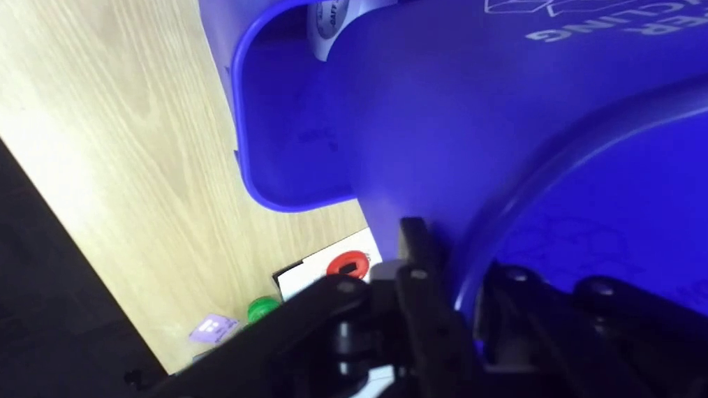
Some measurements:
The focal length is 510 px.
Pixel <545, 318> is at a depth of 103mm.
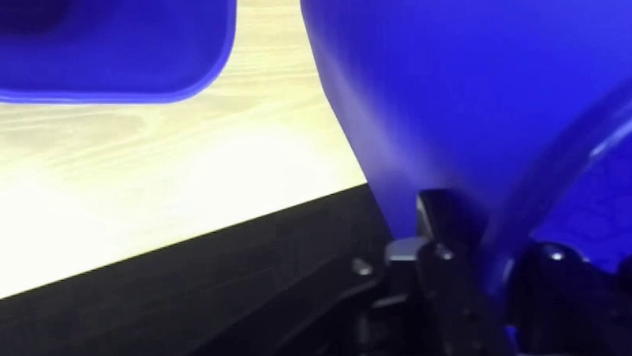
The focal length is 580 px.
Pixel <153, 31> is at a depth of 502mm.
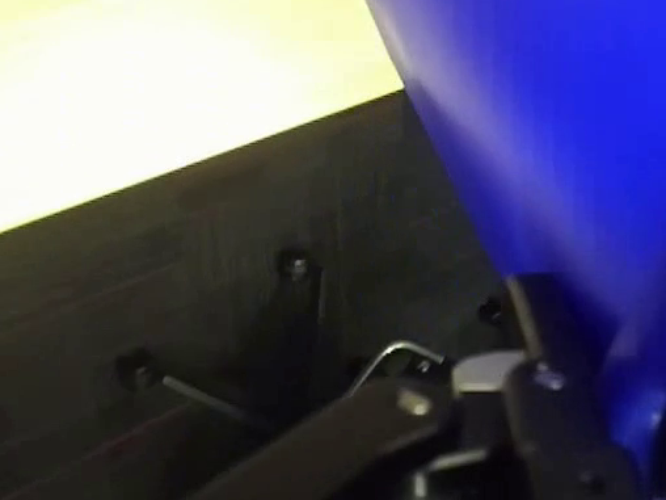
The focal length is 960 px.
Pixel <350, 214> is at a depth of 1975mm.
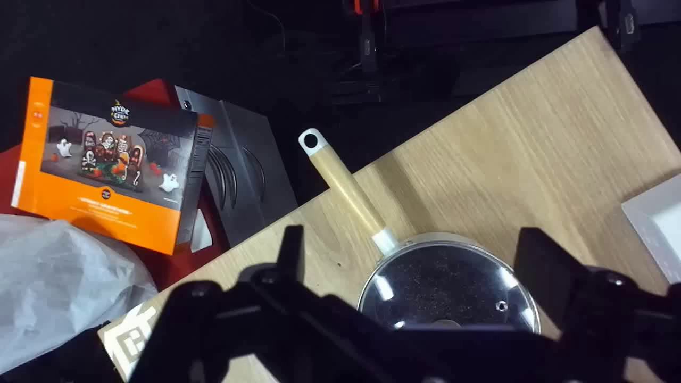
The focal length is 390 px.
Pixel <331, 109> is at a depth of 1266mm.
